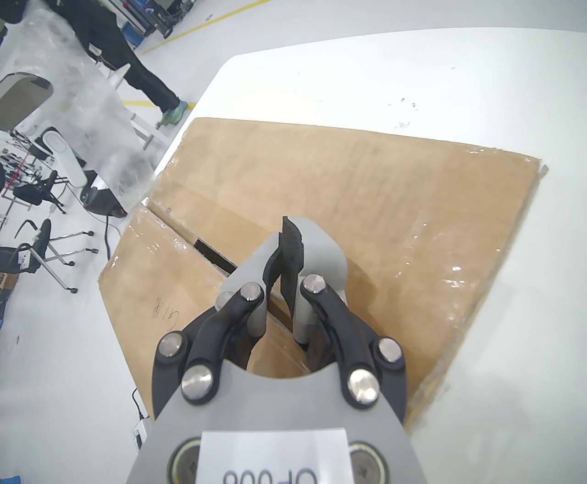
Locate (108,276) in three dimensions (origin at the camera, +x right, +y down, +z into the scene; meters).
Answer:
(-0.193, 0.047, 0.237)

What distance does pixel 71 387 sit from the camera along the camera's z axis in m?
1.617

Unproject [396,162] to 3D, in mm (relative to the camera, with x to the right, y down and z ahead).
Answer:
(58, -37, 110)

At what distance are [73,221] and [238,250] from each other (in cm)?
375.1

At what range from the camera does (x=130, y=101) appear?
335.0 centimetres

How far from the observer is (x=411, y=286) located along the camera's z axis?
0.092 m

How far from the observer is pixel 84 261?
2.206 metres

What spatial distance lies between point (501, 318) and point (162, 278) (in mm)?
302

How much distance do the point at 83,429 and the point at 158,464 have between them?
92.92 inches

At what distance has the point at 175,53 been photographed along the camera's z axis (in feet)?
10.225

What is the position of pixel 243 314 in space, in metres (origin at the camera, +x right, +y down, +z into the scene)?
(-0.014, 0.028, 0.078)

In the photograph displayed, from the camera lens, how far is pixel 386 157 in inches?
4.49

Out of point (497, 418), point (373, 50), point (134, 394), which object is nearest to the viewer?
point (497, 418)

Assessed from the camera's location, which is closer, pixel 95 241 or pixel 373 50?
pixel 373 50

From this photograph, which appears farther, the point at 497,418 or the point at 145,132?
the point at 145,132

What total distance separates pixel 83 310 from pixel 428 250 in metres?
2.675

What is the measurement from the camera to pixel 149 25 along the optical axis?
13.024 ft

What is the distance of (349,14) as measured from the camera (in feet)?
4.599

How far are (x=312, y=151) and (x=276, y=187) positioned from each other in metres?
0.033

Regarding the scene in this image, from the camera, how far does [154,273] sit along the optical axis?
18.8 cm

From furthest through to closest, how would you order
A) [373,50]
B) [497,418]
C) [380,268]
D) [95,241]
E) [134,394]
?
[95,241]
[134,394]
[373,50]
[497,418]
[380,268]

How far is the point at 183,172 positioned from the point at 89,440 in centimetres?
219.6

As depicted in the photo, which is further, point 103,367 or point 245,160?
point 103,367
